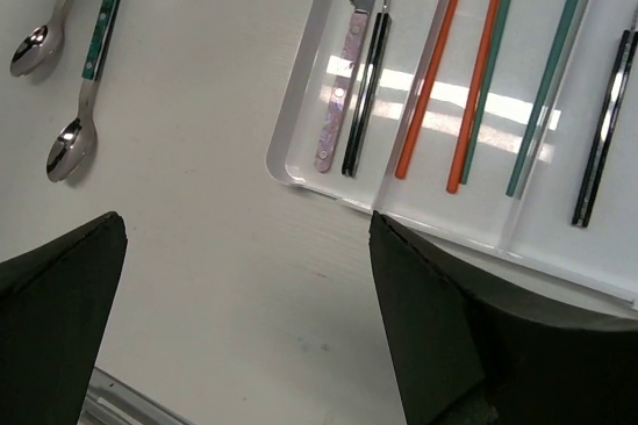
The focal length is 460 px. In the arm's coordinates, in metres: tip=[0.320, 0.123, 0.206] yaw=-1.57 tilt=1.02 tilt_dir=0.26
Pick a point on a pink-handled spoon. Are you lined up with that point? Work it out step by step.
Pink-handled spoon: at (45, 40)
Going straight down, the gripper lands at: (359, 215)
Error right in the picture ≈ -0.288 m
Error up in the picture ≈ 0.160 m
Picture right, in the arm's axes = (cos(yaw), sin(yaw)) = (cos(-1.57), sin(-1.57)) = (0.001, -1.000)
Picture up, in the arm's axes = (-sin(yaw), cos(yaw)) = (1.000, 0.001)
Move = error right × picture right + error up × picture up = -0.288 × (0.001, -1.000) + 0.160 × (1.000, 0.001) = (0.160, 0.288) m
Goal = tip + move = (0.320, 0.123) + (0.160, 0.288) = (0.480, 0.411) m
Length of the move = √(0.160² + 0.288²) = 0.329 m
Lined up (within 0.02 m)? 0.329 ≥ 0.02, so no
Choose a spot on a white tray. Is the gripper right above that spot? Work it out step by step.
White tray: at (528, 231)
Going straight down, the gripper lands at: (359, 215)
Error right in the picture ≈ 0.107 m
Error up in the picture ≈ -0.009 m
Picture right, in the arm's axes = (cos(yaw), sin(yaw)) = (cos(-1.57), sin(-1.57)) = (0.001, -1.000)
Picture up, in the arm's axes = (-sin(yaw), cos(yaw)) = (1.000, 0.001)
Move = error right × picture right + error up × picture up = 0.107 × (0.001, -1.000) + (-0.009) × (1.000, 0.001) = (-0.009, -0.107) m
Goal = tip + move = (0.320, 0.123) + (-0.009, -0.107) = (0.311, 0.016) m
Length of the move = √((-0.009)² + (-0.107)²) = 0.107 m
Lined up (within 0.02 m)? 0.107 ≥ 0.02, so no
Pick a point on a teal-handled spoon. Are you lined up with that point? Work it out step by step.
Teal-handled spoon: at (76, 141)
Going straight down, the gripper lands at: (359, 215)
Error right in the picture ≈ -0.248 m
Error up in the picture ≈ 0.062 m
Picture right, in the arm's axes = (cos(yaw), sin(yaw)) = (cos(-1.57), sin(-1.57)) = (0.001, -1.000)
Picture up, in the arm's axes = (-sin(yaw), cos(yaw)) = (1.000, 0.001)
Move = error right × picture right + error up × picture up = -0.248 × (0.001, -1.000) + 0.062 × (1.000, 0.001) = (0.062, 0.248) m
Goal = tip + move = (0.320, 0.123) + (0.062, 0.248) = (0.382, 0.371) m
Length of the move = √(0.062² + 0.248²) = 0.256 m
Lined up (within 0.02 m)? 0.256 ≥ 0.02, so no
